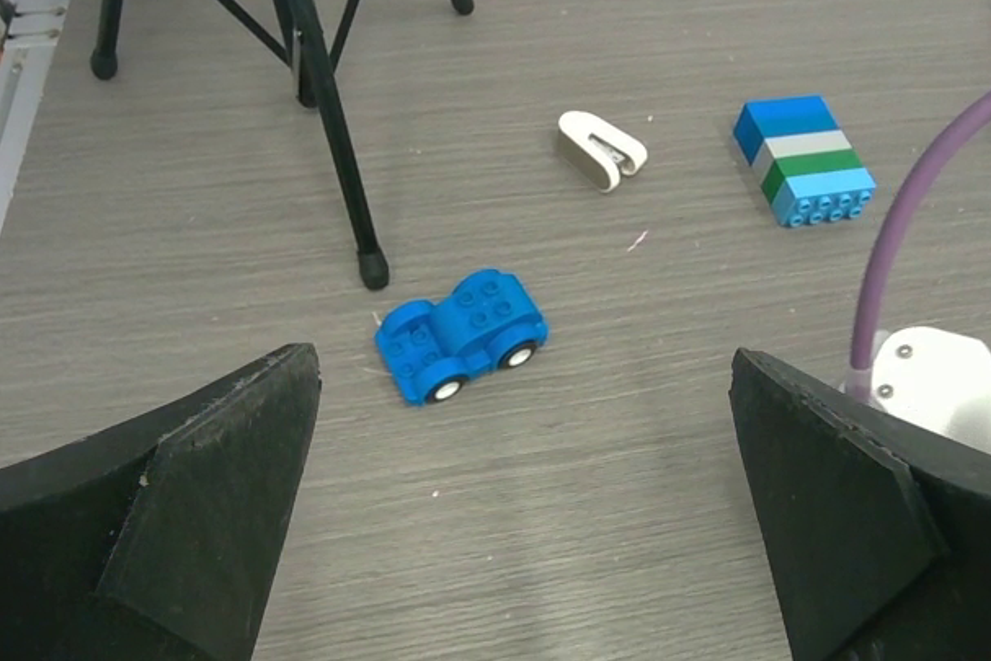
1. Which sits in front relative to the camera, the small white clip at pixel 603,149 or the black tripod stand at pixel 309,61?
the black tripod stand
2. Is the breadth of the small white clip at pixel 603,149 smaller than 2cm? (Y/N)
N
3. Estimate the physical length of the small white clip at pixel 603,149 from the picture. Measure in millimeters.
67mm
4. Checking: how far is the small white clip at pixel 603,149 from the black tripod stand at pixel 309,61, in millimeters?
214mm
